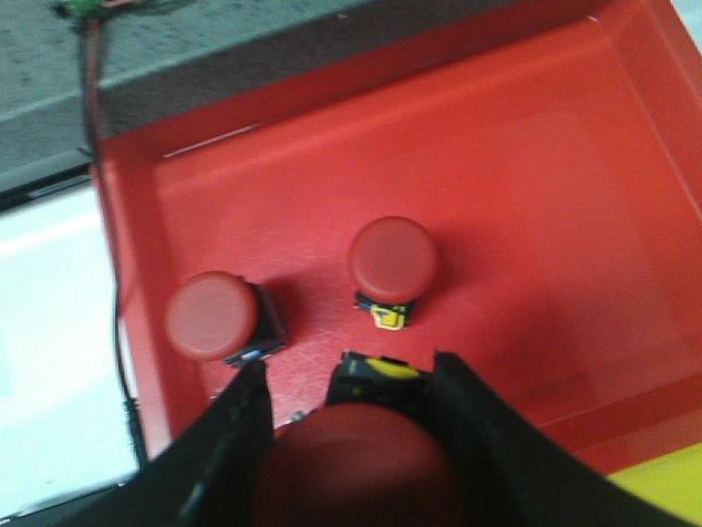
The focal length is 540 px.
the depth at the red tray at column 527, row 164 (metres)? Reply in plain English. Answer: Looking through the camera, the red tray at column 527, row 164 is about 0.310 m away.
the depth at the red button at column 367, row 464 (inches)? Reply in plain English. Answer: The camera sees the red button at column 367, row 464 at a depth of 3.6 in.
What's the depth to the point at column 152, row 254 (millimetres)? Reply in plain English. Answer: Along the camera's viewing axis, the point at column 152, row 254 is 301 mm out.
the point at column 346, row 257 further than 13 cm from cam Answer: Yep.
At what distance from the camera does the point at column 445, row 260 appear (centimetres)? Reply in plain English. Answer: Looking through the camera, the point at column 445, row 260 is about 30.1 cm away.
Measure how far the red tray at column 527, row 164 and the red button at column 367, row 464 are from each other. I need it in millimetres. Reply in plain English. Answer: A string stretched from the red tray at column 527, row 164 to the red button at column 367, row 464 would measure 256 mm.
